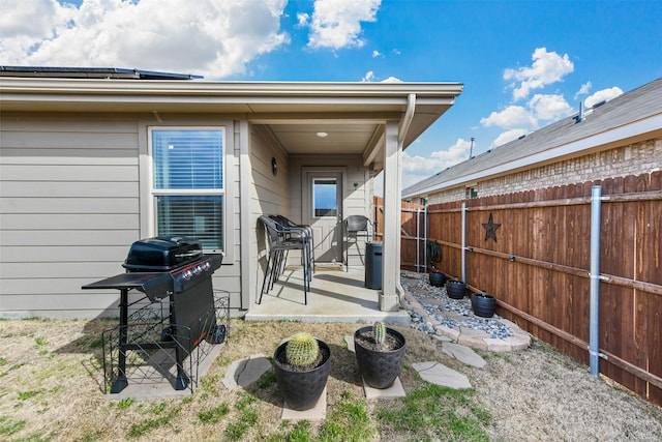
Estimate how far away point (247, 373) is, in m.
2.051
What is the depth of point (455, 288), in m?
3.841
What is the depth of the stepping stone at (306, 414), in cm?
161.9
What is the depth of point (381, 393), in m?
1.803
